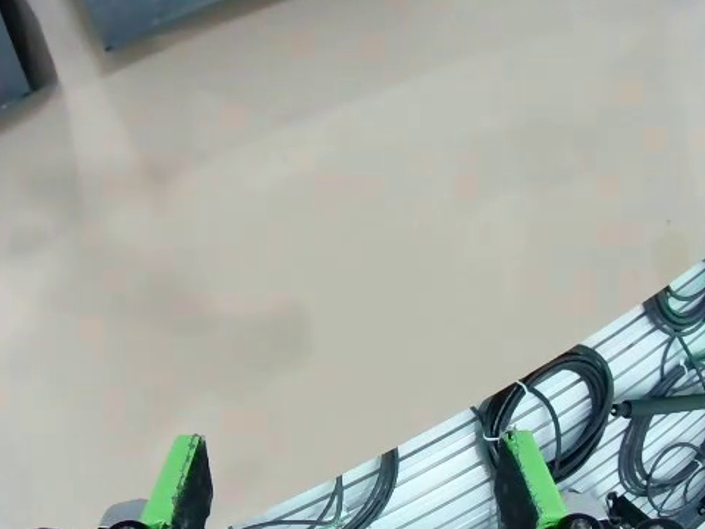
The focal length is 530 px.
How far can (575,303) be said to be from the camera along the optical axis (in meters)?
0.370

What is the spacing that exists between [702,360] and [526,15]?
0.568 meters

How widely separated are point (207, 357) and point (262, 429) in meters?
0.061

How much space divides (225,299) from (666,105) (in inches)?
14.14

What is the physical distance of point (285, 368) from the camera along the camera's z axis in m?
0.324

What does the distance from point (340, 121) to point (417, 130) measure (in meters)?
0.048

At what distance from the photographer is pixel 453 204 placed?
32.9 centimetres

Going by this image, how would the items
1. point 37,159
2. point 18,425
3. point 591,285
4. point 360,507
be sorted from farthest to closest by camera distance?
1. point 360,507
2. point 591,285
3. point 18,425
4. point 37,159

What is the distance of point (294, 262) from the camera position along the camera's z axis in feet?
1.022

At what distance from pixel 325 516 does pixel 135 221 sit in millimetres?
377

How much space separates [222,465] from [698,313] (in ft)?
1.989

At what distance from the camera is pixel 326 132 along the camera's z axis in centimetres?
30.0

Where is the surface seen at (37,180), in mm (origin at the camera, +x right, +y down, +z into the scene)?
(-178, -51, 263)

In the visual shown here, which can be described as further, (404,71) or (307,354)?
(307,354)

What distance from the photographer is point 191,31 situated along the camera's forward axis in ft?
0.881

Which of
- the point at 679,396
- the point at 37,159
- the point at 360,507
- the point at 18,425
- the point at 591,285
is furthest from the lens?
the point at 679,396

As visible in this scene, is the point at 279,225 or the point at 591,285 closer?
the point at 279,225

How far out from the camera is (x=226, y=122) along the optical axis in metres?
0.285

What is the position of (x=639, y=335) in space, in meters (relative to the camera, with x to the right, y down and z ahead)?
(0.353, 0.082, 0.582)

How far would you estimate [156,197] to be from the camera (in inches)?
11.16

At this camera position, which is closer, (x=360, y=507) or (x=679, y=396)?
(x=360, y=507)

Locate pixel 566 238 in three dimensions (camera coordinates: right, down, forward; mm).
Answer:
(151, -20, 356)

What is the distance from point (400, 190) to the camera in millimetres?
318
